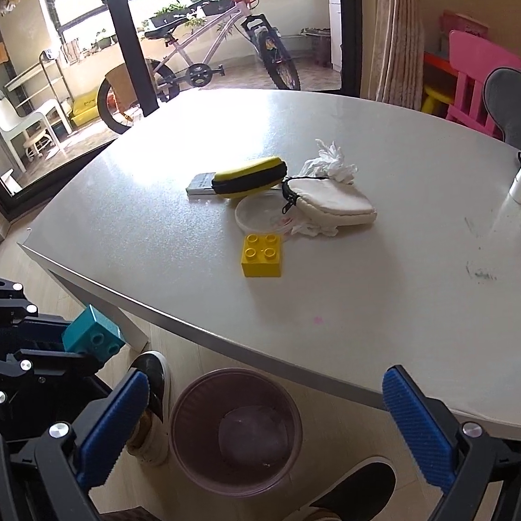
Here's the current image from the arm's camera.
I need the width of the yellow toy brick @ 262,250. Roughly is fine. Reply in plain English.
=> Somewhere near 31 mm.
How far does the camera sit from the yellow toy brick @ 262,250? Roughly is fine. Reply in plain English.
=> The yellow toy brick @ 262,250 sits about 237 mm away.
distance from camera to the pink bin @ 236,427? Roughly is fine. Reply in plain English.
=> Depth: 574 mm.
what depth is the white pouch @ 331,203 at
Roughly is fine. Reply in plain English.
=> I'd estimate 234 mm.
